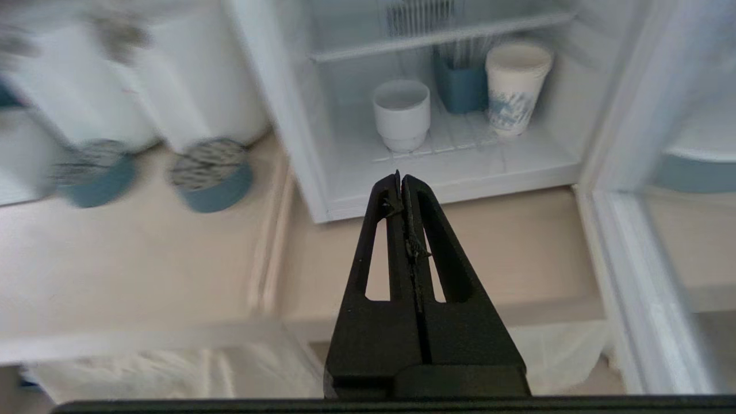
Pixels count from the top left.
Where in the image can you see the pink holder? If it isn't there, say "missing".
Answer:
missing
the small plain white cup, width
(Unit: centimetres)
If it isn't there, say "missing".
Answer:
7
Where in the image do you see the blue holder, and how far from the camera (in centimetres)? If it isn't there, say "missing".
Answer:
column 460, row 86, 49 cm
